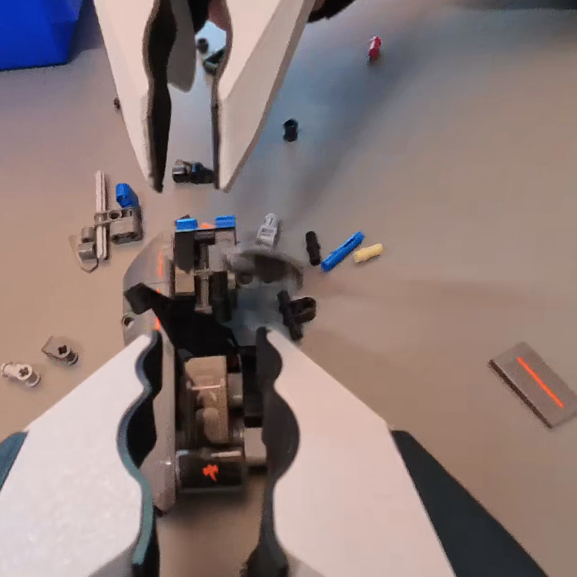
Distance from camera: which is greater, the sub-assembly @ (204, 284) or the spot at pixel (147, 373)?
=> The sub-assembly @ (204, 284) is more distant.
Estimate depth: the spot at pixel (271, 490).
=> It's about 75 mm away.
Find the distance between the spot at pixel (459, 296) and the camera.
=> Somewhere near 220 mm.
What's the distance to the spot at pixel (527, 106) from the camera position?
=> Roughly 284 mm from the viewpoint.
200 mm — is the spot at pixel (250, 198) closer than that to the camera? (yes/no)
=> No.
